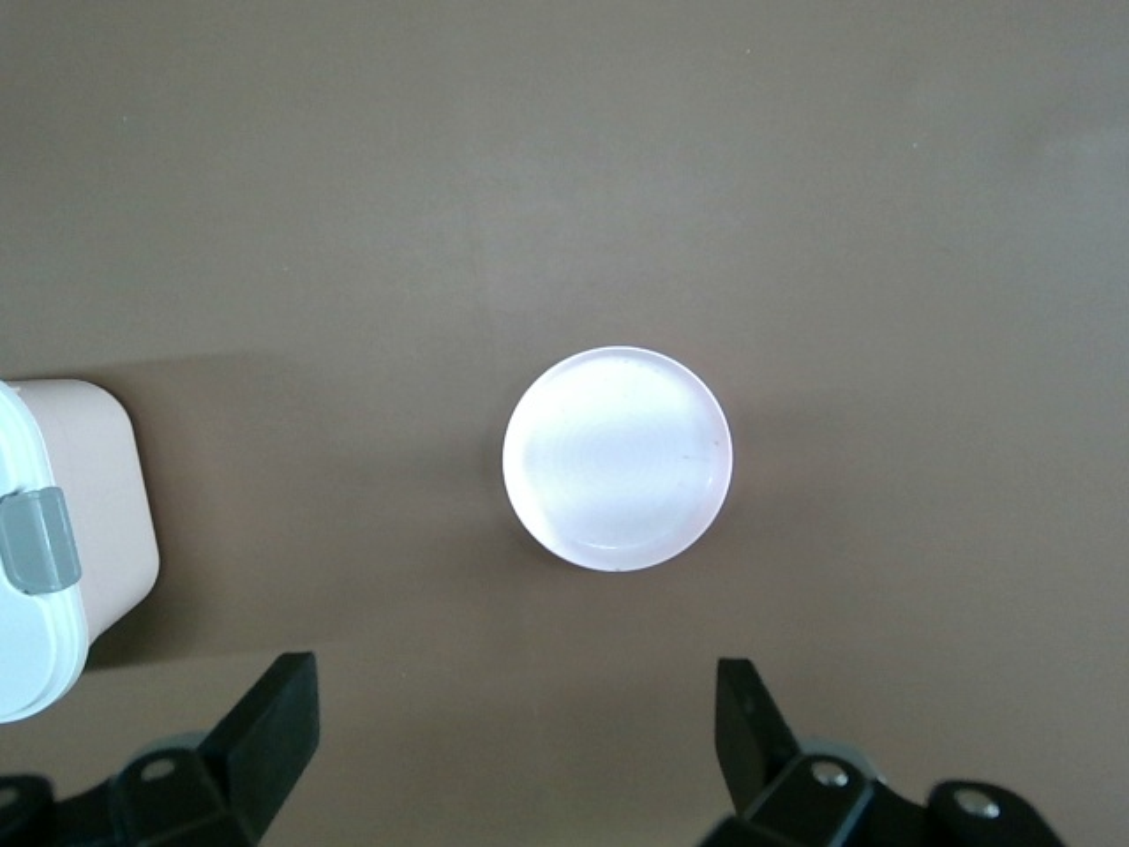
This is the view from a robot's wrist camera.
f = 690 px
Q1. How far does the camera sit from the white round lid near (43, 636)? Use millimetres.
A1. roughly 431 mm

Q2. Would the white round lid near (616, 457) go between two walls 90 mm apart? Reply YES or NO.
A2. NO

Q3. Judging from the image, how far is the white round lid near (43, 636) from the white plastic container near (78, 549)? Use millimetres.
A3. roughly 56 mm

